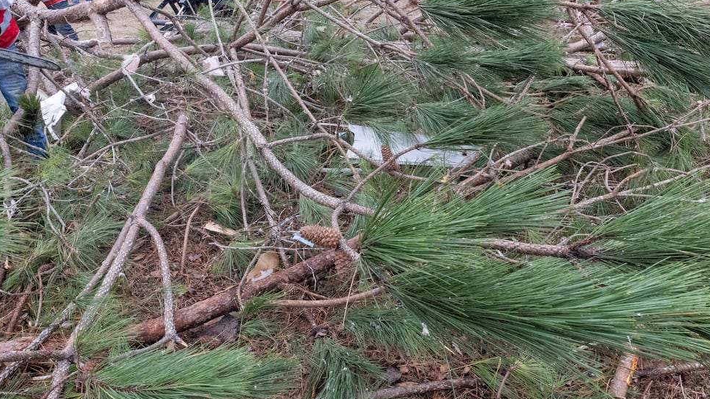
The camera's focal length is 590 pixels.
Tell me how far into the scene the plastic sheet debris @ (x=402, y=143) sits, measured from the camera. 373.6 centimetres
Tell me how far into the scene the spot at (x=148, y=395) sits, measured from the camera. 219.2 centimetres
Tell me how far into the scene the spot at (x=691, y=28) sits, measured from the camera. 273.2 centimetres
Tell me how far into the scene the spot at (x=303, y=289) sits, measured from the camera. 373.1 centimetres
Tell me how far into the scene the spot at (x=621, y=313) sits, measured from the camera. 168.8 centimetres
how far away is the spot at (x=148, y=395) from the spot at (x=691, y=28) 280.2 centimetres
